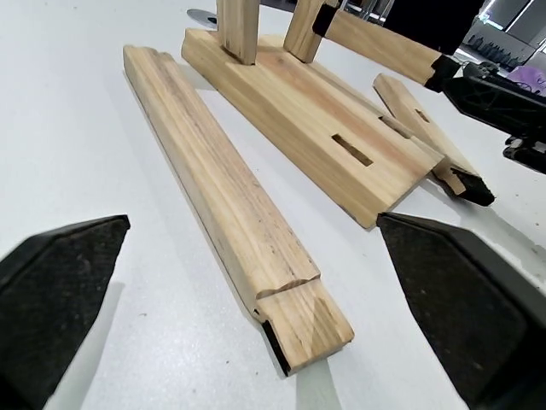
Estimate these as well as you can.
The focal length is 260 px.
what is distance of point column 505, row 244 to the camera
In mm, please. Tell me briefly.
About 226 mm.

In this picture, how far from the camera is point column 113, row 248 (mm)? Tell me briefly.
It's roughly 87 mm from the lens.

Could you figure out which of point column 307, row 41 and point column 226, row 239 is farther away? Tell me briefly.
It's point column 307, row 41.

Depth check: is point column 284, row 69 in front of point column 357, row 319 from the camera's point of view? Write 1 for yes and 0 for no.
0

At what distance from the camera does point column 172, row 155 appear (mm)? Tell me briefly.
Depth: 159 mm.

